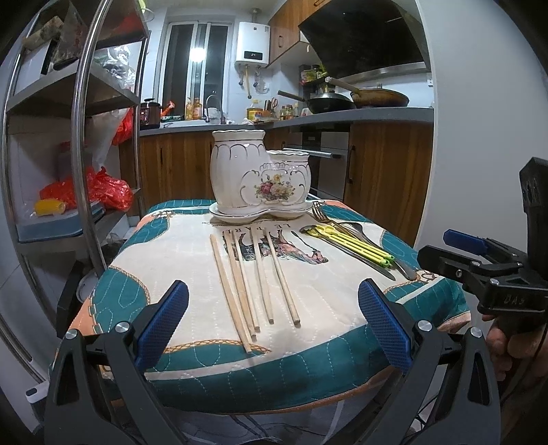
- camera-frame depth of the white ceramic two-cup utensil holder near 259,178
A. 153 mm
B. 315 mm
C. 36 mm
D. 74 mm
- B
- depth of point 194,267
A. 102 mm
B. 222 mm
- B
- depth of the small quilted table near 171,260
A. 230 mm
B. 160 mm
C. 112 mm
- A
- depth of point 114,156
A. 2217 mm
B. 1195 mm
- B
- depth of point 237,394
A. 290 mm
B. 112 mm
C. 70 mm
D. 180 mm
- B
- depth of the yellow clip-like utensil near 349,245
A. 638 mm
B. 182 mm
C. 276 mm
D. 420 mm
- C
